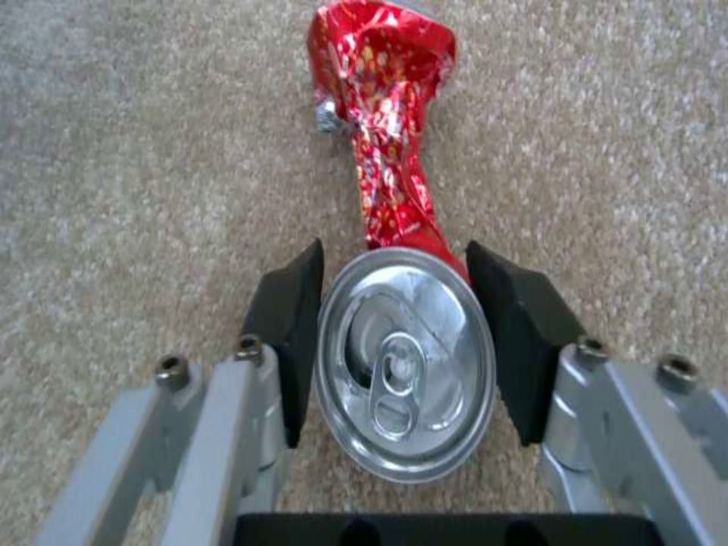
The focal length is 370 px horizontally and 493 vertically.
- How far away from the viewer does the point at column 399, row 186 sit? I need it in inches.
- About 5.1 inches.
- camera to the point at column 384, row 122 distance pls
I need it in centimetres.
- 13.1 centimetres, roughly.
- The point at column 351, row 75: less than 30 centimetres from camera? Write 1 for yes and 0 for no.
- 1
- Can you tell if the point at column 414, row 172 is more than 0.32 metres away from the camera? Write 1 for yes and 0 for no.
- 0
